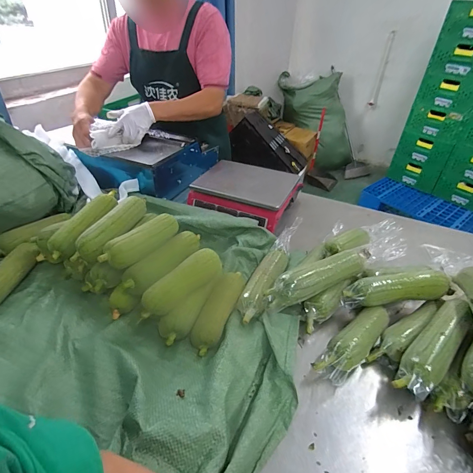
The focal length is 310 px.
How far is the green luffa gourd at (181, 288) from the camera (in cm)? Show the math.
Endpoints: (141, 313), (218, 255)
True size: about 19.9 cm
Size in the image = sqrt((218 - 141)^2 + (313 - 255)^2) = 96 px
Depth = focal length * true size / size in the image = 310 * 19.9 / 96 = 64.3 cm
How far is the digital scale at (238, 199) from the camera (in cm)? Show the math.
Endpoints: (197, 178), (287, 208)
True size: about 30.7 cm
Size in the image = sqrt((287 - 197)^2 + (208 - 178)^2) = 95 px
Depth = focal length * true size / size in the image = 310 * 30.7 / 95 = 100.2 cm
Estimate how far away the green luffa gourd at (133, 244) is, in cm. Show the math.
Endpoints: (99, 262), (176, 220)
True size: about 19.6 cm
Size in the image = sqrt((176 - 99)^2 + (262 - 220)^2) = 88 px
Depth = focal length * true size / size in the image = 310 * 19.6 / 88 = 69.0 cm
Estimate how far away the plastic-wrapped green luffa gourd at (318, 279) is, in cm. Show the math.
Endpoints: (267, 297), (368, 258)
True size: about 23.9 cm
Size in the image = sqrt((368 - 267)^2 + (297 - 258)^2) = 108 px
Depth = focal length * true size / size in the image = 310 * 23.9 / 108 = 68.6 cm
